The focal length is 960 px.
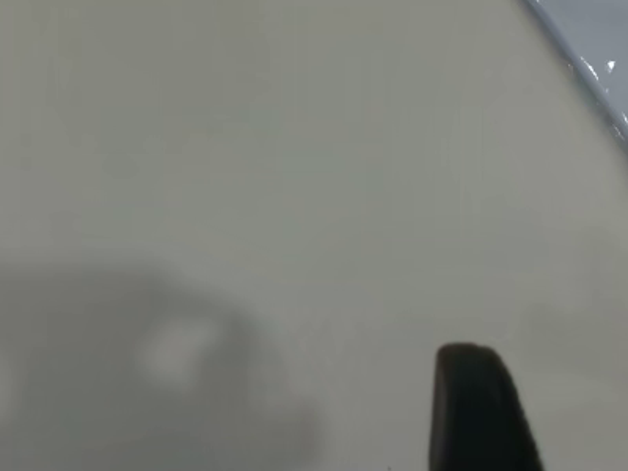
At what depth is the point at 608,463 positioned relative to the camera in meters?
0.460

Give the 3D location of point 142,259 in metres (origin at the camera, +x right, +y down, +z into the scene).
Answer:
(-0.077, 0.011, 0.428)

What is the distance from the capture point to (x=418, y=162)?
0.458m

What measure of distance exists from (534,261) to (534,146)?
2.20 inches

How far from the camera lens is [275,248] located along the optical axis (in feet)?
1.444

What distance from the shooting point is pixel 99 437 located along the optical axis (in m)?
0.417

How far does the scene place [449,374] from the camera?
11.8 cm

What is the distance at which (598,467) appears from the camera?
1.504 ft

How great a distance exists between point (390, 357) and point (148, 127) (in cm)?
15.3

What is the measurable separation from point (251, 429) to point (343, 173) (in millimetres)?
124

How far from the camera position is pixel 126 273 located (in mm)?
426

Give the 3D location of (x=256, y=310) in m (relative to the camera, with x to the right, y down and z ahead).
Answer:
(-0.026, 0.034, 0.435)

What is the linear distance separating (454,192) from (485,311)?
0.058 metres

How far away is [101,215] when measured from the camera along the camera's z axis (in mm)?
427

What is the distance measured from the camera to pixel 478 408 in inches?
4.20

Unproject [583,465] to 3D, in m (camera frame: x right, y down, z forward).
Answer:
(0.125, 0.106, 0.457)

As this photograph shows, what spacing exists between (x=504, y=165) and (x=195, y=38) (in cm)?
16.0

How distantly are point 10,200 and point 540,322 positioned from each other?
25.0 cm
